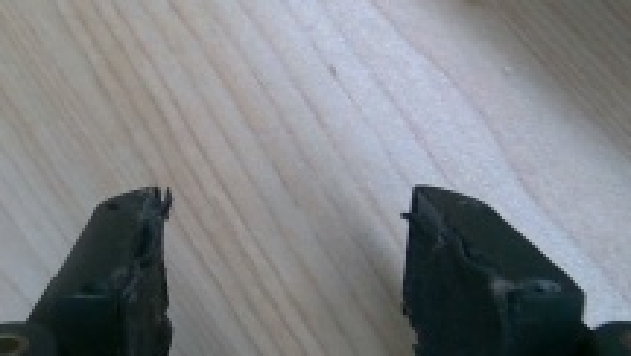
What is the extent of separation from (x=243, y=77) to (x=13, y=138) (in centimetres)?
6.1

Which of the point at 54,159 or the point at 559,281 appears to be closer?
the point at 559,281

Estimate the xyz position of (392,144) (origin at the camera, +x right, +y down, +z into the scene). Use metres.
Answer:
(0.016, -0.007, 0.142)

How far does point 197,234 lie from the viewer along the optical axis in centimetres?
14.2

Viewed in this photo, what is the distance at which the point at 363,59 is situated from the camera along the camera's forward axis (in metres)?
0.147

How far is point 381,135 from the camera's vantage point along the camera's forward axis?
143 mm

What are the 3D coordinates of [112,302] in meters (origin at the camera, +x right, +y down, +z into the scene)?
(-0.023, 0.014, 0.069)

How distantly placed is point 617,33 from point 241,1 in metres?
0.083

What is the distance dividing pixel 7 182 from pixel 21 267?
0.86 inches

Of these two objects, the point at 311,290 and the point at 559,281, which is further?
the point at 311,290

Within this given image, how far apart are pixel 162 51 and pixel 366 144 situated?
5.5 cm

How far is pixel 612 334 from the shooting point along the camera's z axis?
0.073 meters

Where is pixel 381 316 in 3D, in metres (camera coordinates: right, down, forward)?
(0.013, 0.029, 0.134)

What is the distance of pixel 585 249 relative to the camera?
13.4 centimetres

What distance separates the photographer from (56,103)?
0.503 feet

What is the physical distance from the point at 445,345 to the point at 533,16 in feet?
0.281

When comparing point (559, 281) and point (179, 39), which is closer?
point (559, 281)

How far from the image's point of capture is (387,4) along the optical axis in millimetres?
150

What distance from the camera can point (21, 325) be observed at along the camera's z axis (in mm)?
69

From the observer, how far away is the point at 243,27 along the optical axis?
0.152 meters

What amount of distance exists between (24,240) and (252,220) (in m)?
0.056
